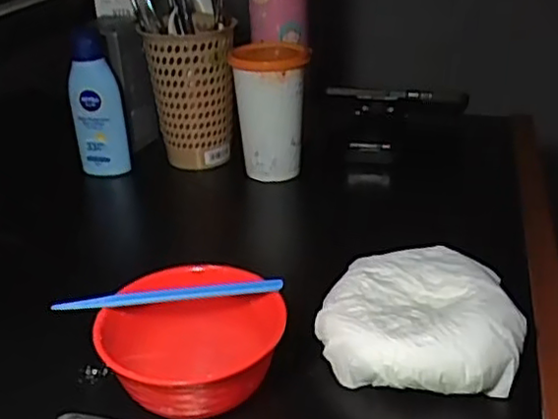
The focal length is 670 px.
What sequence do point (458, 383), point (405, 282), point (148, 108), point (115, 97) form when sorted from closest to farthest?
1. point (458, 383)
2. point (405, 282)
3. point (115, 97)
4. point (148, 108)

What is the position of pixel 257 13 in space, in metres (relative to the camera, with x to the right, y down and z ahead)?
(-0.023, -0.210, 0.718)

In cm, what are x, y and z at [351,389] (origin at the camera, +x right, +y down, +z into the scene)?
(4.4, 10.9, 41.0)

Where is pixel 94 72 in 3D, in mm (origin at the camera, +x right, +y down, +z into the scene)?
(-179, -133, 651)

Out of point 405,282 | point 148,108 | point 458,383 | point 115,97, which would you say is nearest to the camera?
point 458,383

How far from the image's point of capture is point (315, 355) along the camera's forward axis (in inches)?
17.25

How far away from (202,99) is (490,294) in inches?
14.22

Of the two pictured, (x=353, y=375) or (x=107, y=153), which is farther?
(x=107, y=153)

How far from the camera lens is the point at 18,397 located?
527 mm

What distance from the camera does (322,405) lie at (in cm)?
42.5

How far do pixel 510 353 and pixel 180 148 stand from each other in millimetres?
414

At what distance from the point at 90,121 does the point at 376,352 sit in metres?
0.406

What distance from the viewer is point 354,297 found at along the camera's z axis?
43.5 centimetres

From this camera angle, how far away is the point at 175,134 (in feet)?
2.270

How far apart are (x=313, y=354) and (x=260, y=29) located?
0.425 meters

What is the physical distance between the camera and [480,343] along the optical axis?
39.3cm

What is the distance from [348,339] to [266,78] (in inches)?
11.60

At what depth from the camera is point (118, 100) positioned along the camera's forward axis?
672 millimetres

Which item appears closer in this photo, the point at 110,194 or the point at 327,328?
the point at 327,328

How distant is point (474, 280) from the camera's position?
17.09 inches

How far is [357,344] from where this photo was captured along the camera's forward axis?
40.6 centimetres

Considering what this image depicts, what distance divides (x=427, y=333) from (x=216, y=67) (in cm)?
37.0

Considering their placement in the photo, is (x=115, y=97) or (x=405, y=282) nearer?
(x=405, y=282)
